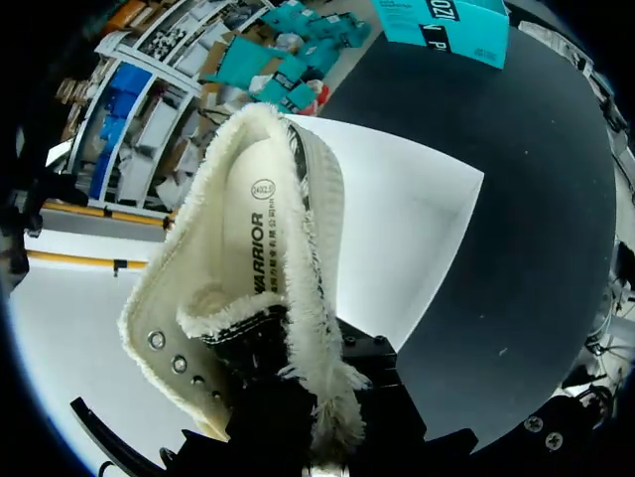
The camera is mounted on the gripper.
- which of the shoe near (248,269) and the block near (417,238) does the camera see from farther away
- The block
- Estimate the distance between the camera and point (271,78). Report lengths in m.
- 0.883 m
- Using depth, how far is the shoe near (248,269) from the block near (417,238) in m?
- 0.242 m
